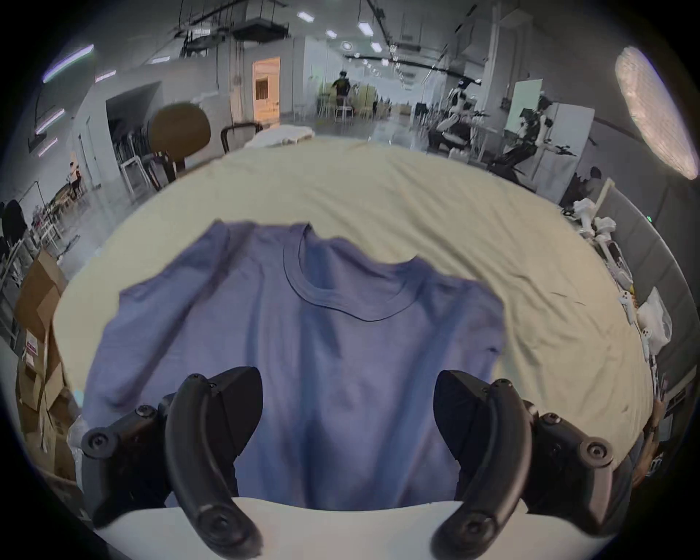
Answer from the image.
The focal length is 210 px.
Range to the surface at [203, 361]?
Seen from the camera, the surface at [203, 361] lies at a depth of 15.3 cm.

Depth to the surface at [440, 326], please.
The camera's distance to the surface at [440, 326] comes out to 18.9 cm.

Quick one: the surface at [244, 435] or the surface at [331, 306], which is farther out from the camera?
Of the surface at [331, 306] and the surface at [244, 435], the camera is farther from the surface at [331, 306].

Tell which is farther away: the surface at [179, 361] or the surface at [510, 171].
Seen from the camera, of the surface at [179, 361] and the surface at [510, 171] the further one is the surface at [510, 171].

